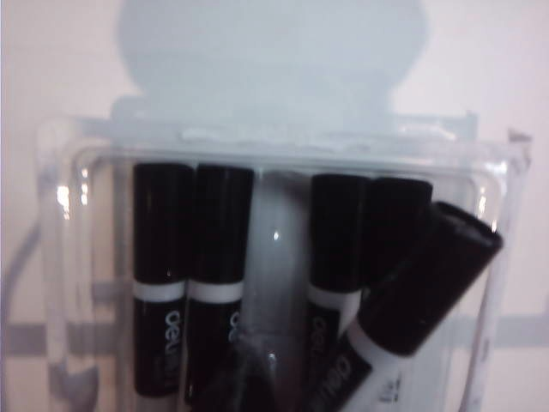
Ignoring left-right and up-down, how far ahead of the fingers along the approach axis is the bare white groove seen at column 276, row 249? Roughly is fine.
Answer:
Around 3 cm
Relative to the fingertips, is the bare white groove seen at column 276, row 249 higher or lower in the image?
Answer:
Higher
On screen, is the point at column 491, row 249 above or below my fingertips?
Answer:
Above
